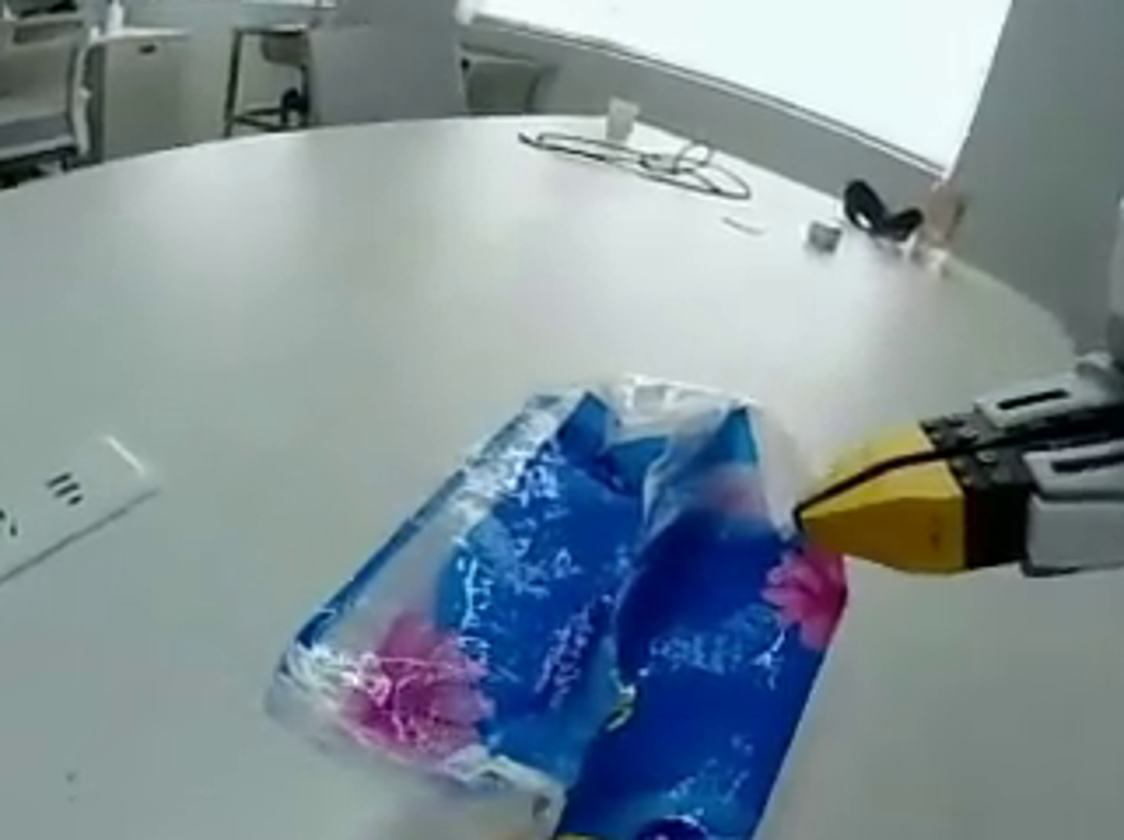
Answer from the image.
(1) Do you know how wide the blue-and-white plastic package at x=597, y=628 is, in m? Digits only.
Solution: 0.106
